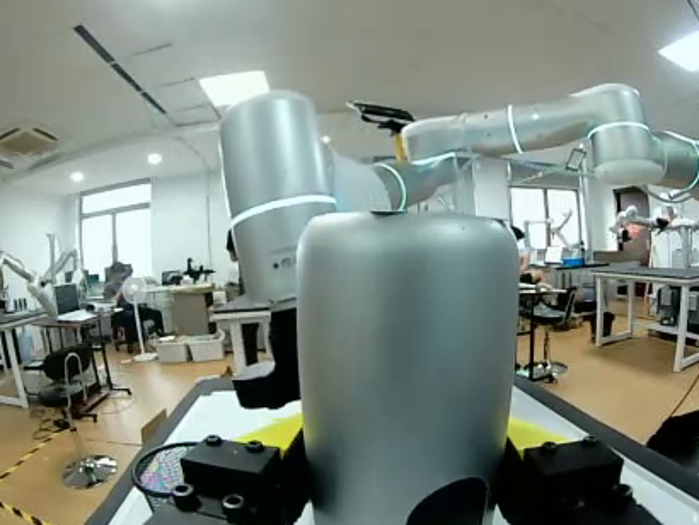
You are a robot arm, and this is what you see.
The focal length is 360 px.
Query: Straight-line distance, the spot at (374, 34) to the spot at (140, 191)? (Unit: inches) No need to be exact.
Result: 185 inches
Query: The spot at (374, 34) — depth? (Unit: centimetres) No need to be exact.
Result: 236 centimetres
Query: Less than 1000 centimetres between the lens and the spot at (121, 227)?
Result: yes
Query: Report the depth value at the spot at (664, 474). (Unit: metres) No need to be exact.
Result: 0.22 metres
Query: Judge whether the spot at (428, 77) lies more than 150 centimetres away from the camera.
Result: yes
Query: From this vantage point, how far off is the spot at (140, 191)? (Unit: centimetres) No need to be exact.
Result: 525 centimetres
